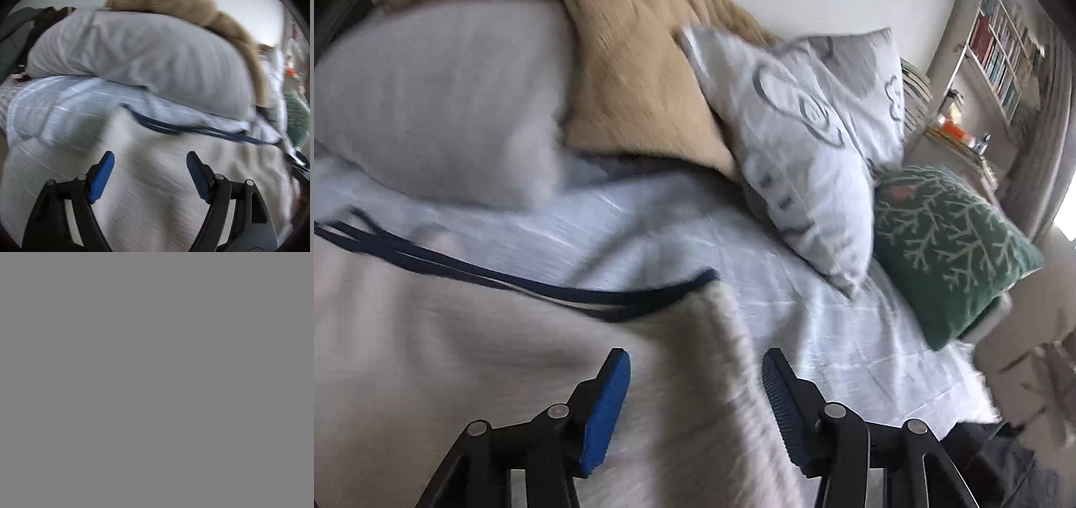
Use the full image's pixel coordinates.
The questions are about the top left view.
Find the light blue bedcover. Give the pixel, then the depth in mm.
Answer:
[58,101], 171 mm

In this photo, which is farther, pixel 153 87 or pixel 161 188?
pixel 153 87

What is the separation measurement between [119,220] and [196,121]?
208 millimetres

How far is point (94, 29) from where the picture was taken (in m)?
0.155

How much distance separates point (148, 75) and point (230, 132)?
0.209 metres

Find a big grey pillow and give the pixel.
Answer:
(135, 54)

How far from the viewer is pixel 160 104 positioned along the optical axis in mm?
233

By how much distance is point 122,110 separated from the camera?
199mm

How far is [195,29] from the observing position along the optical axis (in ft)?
0.547

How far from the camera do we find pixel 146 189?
123 mm

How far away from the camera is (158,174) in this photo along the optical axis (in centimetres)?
13.7

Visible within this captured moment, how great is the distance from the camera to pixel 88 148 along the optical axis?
0.500 ft

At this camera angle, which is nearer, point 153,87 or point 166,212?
point 166,212

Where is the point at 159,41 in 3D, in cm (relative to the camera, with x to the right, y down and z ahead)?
(1.5, -14.1, 16.8)

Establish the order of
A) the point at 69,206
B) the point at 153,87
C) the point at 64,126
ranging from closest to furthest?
1. the point at 69,206
2. the point at 64,126
3. the point at 153,87

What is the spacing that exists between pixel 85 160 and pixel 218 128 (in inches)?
9.78

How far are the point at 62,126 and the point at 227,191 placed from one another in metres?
0.215

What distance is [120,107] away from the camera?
7.92 inches

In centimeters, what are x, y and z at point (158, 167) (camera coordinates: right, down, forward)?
(1.1, 5.5, 14.4)

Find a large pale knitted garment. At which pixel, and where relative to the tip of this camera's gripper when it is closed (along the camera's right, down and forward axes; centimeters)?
[147,174], offset (-0.4, 2.7, 0.5)
